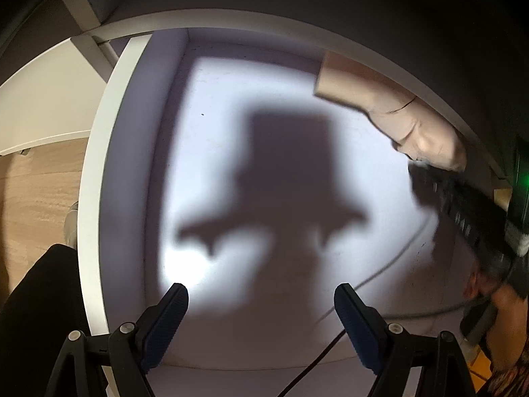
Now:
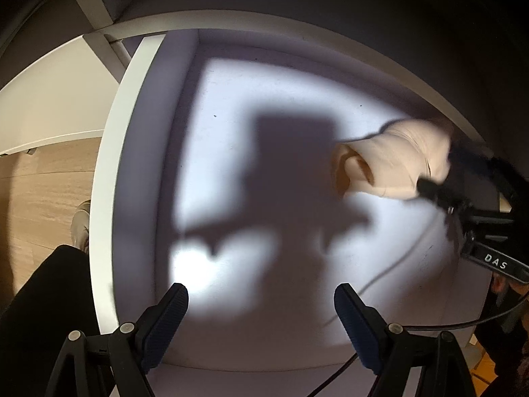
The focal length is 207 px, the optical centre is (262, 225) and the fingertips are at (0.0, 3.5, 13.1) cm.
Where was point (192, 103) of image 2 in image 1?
[181, 101]
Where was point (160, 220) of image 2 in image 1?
[148, 219]
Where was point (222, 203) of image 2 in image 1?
[214, 201]
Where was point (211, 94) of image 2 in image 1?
[199, 93]
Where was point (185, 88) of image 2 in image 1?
[174, 87]
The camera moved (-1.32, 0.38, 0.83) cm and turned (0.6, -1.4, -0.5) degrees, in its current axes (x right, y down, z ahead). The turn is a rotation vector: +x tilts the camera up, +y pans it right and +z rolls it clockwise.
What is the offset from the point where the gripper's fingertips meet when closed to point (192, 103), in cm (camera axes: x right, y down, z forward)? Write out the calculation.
In image 1: (181, 101)
Lens distortion: too large to triangulate
Depth by eye ≈ 15.4 cm
Right of the camera ≈ -6.2 cm
Down from the camera ≈ -10.9 cm
Offset = (right, down, depth) − fingertips = (-6.2, -10.9, 15.4) − (0.0, 3.5, 13.1) = (-6.2, -14.4, 2.3) cm
Between the fingers? no
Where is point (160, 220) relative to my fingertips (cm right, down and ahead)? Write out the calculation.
In image 1: (148, 219)
Lens distortion: too large to triangulate
Depth by eye ≈ 15.7 cm
Right of the camera ≈ -8.5 cm
Down from the camera ≈ -0.4 cm
Offset = (right, down, depth) − fingertips = (-8.5, -0.4, 15.7) − (0.0, 3.5, 13.1) = (-8.5, -3.9, 2.6) cm
Between the fingers? no
